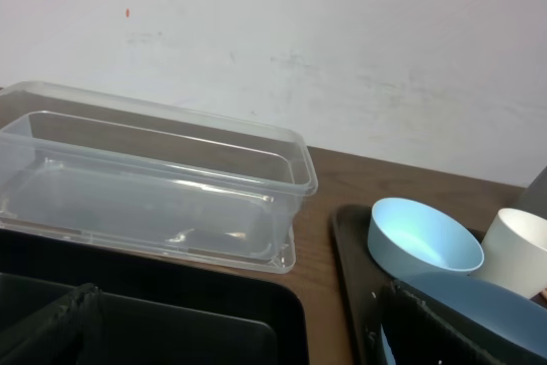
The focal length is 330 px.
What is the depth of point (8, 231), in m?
0.260
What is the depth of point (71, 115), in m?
0.385
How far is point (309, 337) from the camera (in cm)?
27.8
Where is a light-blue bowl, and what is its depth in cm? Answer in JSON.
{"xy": [420, 238], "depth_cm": 40.9}
